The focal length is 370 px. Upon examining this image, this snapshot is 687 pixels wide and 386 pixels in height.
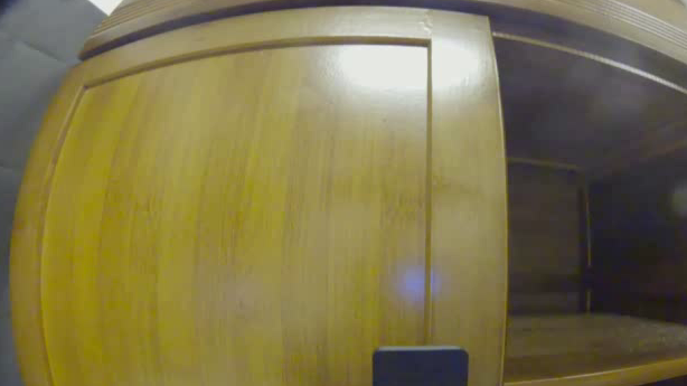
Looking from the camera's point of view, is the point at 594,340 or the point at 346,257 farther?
the point at 594,340

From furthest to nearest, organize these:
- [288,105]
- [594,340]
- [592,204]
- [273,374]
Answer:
[592,204], [594,340], [288,105], [273,374]

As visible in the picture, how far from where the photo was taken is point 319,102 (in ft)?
0.560

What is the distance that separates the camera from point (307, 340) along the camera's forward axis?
0.139 metres

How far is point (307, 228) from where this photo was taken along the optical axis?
0.504 feet

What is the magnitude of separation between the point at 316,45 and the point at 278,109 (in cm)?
4.9

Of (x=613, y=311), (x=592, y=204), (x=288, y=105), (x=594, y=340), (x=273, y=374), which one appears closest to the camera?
(x=273, y=374)

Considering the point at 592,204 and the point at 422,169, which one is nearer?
the point at 422,169

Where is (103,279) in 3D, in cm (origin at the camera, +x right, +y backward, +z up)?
(-12.7, -15.2, -3.9)

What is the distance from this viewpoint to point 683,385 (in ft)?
0.657

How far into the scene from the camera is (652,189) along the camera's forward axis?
0.332 meters

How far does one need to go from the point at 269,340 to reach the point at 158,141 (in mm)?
127

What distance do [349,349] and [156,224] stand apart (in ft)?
0.373

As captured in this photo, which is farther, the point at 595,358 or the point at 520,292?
the point at 520,292

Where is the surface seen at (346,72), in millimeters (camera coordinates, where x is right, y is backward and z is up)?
(-1, -176, 71)

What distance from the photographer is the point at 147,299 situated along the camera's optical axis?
0.487 ft

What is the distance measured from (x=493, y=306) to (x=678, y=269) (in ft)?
1.101

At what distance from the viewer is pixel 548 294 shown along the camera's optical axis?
1.521 ft

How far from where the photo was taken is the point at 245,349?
140 mm

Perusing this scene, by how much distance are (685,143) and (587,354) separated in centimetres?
29.1

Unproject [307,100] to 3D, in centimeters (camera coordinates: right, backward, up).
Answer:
(-1.9, -17.2, 5.2)

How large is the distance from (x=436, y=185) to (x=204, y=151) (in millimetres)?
111

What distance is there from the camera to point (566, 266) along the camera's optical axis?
473 mm
